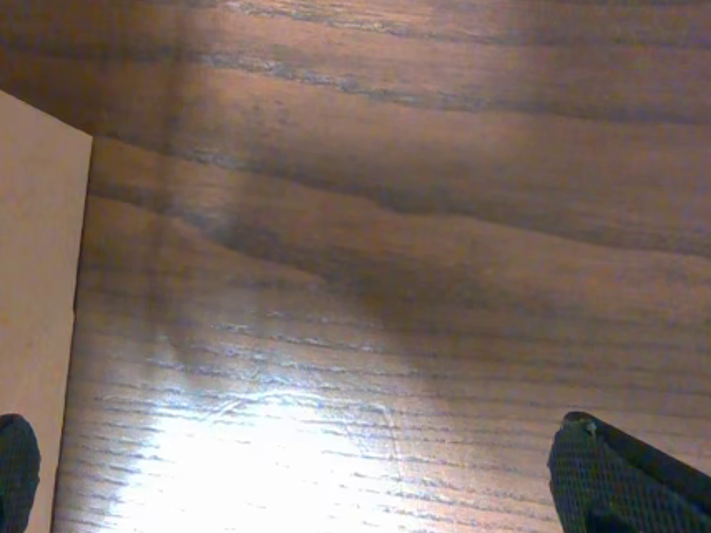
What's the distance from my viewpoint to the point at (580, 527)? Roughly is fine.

86 millimeters

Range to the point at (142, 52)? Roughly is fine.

133 millimeters

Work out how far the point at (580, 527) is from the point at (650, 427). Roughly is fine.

63 millimeters

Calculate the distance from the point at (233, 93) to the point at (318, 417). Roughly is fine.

85 millimeters

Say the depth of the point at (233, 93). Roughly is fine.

134 millimeters

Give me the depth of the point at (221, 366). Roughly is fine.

134 millimeters

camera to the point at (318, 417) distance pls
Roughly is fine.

135 millimeters

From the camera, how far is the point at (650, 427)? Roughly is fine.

138 millimeters

